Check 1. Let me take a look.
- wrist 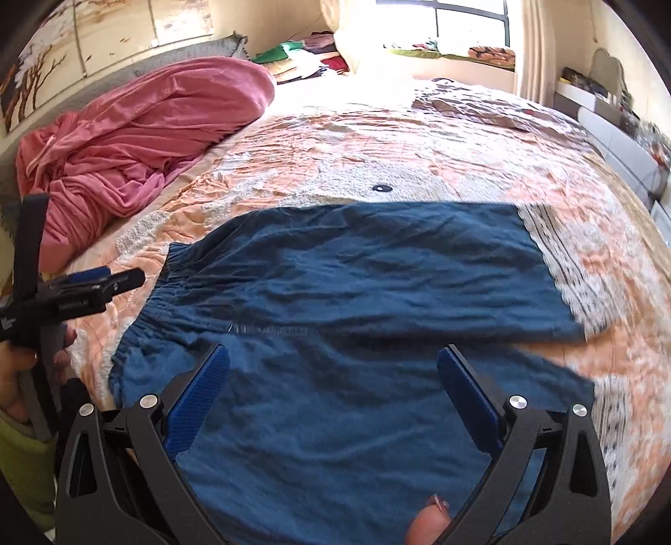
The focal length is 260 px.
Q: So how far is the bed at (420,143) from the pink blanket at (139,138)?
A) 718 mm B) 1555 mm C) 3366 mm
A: A)
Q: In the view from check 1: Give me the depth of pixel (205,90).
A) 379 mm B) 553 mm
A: B)
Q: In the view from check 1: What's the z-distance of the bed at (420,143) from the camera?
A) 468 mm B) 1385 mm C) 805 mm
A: A)
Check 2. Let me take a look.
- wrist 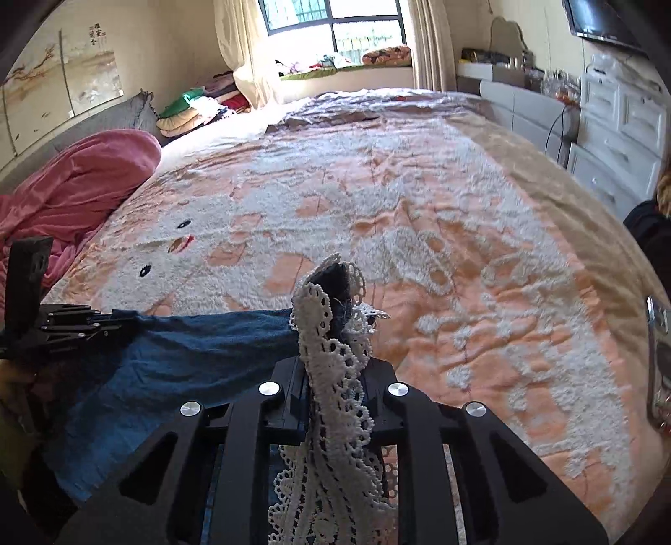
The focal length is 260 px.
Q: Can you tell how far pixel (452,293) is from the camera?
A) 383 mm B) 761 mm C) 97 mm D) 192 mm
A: D)
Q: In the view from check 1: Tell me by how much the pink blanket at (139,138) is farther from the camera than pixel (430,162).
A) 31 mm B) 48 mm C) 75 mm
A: C)
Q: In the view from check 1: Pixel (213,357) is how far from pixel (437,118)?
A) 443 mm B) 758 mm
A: B)
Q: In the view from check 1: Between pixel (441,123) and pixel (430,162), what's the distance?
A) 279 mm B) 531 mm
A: A)
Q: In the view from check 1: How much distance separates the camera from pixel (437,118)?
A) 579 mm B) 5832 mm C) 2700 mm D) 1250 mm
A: A)
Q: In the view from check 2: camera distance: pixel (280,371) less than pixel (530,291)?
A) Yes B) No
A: A)
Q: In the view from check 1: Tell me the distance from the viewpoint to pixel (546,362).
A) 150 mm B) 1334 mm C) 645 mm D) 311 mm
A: A)
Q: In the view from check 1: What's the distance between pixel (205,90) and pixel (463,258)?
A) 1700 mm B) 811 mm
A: B)
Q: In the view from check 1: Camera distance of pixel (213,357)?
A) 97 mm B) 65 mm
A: A)
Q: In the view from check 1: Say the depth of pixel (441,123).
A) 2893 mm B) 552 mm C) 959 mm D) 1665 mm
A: B)
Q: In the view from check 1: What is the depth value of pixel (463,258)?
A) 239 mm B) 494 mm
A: A)
